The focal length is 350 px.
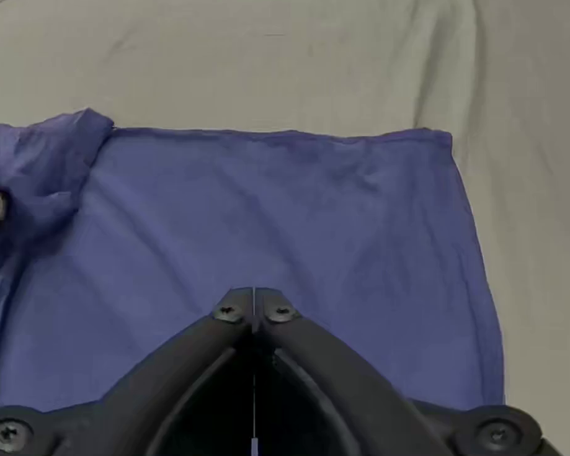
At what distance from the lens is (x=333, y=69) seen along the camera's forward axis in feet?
1.257

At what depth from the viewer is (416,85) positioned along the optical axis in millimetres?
362

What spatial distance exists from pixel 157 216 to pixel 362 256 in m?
0.172

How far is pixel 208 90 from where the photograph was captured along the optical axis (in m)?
0.377

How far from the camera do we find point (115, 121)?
0.359m

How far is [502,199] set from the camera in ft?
0.929

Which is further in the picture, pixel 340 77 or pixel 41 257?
pixel 340 77

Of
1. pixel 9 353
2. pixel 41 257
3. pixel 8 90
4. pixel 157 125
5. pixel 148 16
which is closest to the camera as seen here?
pixel 9 353

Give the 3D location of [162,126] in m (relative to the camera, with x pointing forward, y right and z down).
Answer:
(0.351, -0.132, -0.105)

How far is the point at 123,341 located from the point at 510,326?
0.928ft

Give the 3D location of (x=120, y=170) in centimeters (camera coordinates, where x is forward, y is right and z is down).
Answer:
(31.9, -16.2, -5.2)

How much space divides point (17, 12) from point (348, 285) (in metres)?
0.991

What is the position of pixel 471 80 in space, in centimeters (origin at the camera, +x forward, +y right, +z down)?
(36.2, 22.9, -16.2)

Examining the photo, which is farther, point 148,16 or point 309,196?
point 148,16

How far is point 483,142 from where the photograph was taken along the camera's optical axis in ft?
1.039

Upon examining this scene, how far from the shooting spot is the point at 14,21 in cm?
57.0

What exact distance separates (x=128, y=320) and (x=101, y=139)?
0.201 m

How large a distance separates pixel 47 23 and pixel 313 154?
0.654m

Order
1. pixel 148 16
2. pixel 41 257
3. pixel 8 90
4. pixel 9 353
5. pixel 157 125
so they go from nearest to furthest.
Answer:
pixel 9 353, pixel 41 257, pixel 157 125, pixel 8 90, pixel 148 16

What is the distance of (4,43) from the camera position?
0.511 m

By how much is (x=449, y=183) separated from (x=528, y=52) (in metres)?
0.301

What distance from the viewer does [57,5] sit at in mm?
575

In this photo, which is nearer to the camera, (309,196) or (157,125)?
(309,196)
